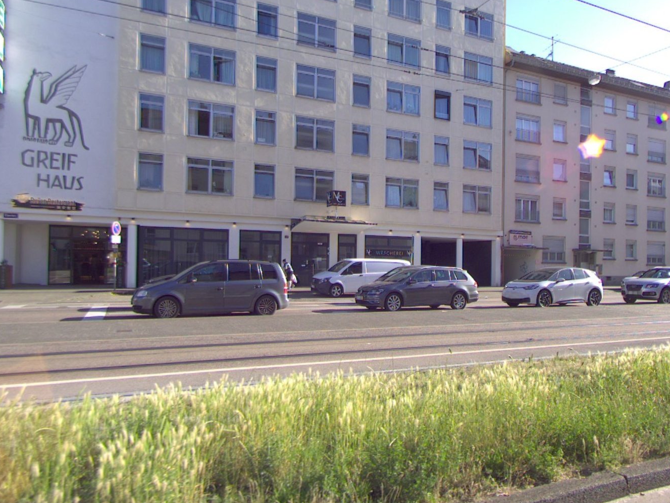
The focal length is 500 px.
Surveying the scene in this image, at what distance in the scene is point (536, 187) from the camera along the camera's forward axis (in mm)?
35325

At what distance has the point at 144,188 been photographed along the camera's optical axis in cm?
2484

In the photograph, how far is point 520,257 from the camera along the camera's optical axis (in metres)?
36.2

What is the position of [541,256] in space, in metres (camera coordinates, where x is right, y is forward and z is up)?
(15.16, 35.65, -0.36)

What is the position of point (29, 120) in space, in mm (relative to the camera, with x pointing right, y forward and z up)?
(-13814, 23312, 5716)

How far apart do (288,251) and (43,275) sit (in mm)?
12413

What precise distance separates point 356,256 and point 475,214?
11349 millimetres

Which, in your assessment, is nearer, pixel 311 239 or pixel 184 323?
pixel 184 323

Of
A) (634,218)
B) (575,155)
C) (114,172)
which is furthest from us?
(634,218)

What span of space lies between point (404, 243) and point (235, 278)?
18526mm

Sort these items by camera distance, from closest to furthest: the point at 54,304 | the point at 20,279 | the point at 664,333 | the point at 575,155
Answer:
the point at 664,333 < the point at 54,304 < the point at 20,279 < the point at 575,155

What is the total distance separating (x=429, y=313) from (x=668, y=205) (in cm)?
3804

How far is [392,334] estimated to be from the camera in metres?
9.95

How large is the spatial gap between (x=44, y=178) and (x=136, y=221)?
425cm

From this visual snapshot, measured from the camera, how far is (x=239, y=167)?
26.6 metres

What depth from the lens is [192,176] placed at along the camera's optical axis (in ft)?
96.7

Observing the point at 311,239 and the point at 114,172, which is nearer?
the point at 114,172

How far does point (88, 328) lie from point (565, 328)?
10.4 metres

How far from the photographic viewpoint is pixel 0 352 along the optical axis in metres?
7.96

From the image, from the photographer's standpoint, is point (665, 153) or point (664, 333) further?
point (665, 153)

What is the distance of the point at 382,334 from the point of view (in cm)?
1000

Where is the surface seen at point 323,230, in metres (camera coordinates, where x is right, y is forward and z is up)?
(-0.63, 29.01, 1.16)

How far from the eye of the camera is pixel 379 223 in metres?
30.2
